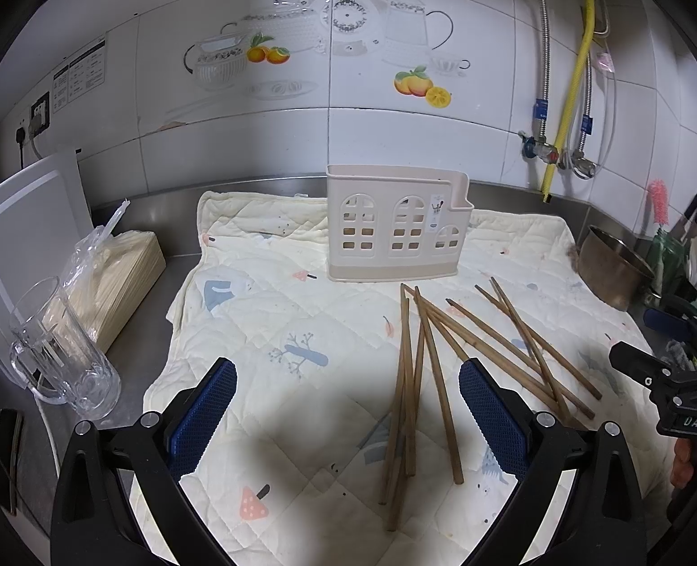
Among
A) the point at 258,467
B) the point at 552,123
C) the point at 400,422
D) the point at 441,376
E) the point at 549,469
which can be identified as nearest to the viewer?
the point at 549,469

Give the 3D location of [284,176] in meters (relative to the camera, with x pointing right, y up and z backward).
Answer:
(-0.100, 0.166, -0.403)

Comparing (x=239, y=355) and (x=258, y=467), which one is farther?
(x=239, y=355)

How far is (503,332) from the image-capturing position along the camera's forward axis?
0.959 feet

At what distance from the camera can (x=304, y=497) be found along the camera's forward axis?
151mm

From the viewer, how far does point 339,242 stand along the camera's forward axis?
338 millimetres

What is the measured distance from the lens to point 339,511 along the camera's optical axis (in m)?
0.144

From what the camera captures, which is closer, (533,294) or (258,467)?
(258,467)

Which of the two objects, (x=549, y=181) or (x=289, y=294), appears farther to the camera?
(x=549, y=181)

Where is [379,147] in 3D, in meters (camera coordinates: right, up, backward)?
(0.050, 0.217, -0.404)

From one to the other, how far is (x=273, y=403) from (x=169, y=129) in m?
0.434

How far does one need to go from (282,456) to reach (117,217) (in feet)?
1.155

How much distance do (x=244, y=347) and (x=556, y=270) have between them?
0.531 meters

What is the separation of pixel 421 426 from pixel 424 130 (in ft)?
1.376

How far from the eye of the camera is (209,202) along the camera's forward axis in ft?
1.206

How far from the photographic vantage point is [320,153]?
15.75 inches

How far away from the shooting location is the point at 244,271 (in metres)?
0.365

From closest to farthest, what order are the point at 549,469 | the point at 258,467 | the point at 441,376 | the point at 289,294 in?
the point at 549,469 < the point at 258,467 < the point at 441,376 < the point at 289,294

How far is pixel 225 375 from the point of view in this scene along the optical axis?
0.315 feet

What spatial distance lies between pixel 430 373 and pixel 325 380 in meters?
0.101

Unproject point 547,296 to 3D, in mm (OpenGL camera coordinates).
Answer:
(310, -21, -351)

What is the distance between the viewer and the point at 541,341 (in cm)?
27.2

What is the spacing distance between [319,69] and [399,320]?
37.2 cm
